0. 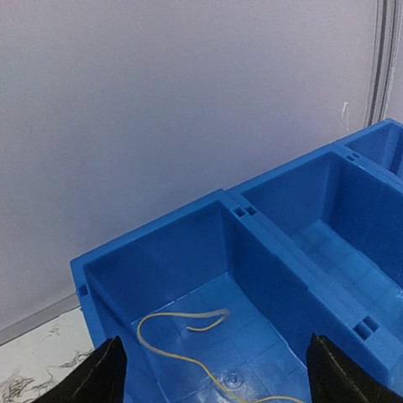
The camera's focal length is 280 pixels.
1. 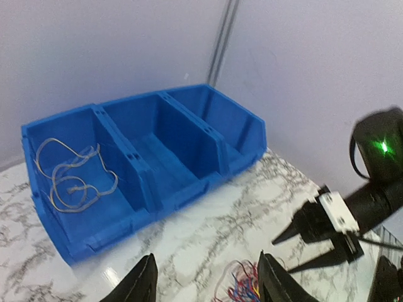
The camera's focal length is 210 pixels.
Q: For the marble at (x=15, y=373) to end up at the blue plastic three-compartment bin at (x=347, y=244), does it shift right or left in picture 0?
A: Right.
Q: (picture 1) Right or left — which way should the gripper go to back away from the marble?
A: Left.
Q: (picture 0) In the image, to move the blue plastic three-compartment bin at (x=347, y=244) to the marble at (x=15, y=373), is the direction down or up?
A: Down.
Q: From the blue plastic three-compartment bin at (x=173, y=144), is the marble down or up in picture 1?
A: Down.
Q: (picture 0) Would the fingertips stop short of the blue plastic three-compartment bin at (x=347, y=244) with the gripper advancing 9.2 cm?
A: Yes.
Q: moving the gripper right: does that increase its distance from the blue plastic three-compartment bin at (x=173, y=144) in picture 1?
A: Yes.
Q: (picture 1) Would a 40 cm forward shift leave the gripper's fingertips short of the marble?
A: No.
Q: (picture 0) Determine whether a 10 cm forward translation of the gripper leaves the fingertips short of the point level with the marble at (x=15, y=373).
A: No.
